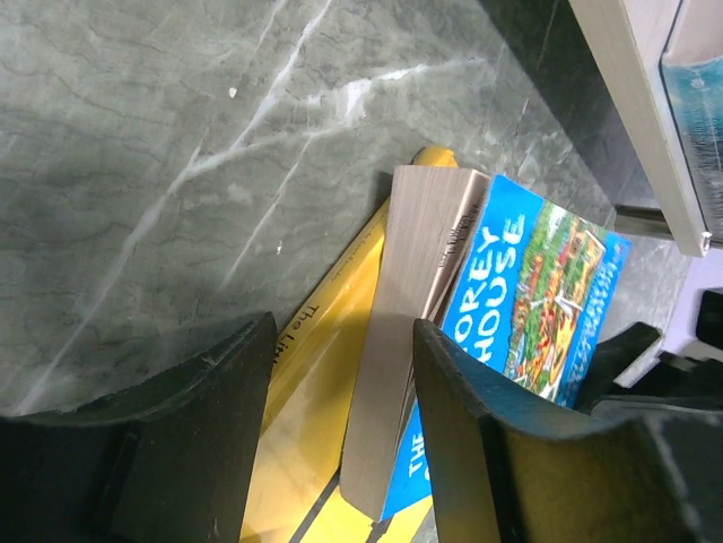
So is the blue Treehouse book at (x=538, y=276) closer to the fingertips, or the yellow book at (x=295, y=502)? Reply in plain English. Nearer: the yellow book
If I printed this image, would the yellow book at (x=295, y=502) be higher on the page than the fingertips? No
